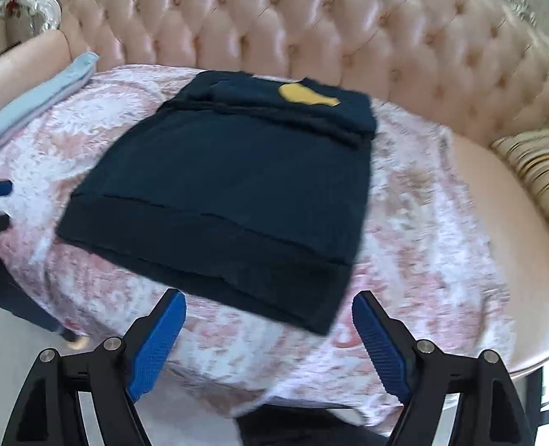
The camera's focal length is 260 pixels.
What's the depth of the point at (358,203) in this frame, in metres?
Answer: Around 0.240 metres.
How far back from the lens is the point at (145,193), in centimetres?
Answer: Around 22.4 centimetres.
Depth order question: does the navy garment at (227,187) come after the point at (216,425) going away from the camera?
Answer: nope
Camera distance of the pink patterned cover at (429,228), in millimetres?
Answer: Roughly 248 millimetres.
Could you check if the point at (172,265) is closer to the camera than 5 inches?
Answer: nope
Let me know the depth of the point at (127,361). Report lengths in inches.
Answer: 2.4 inches or so.
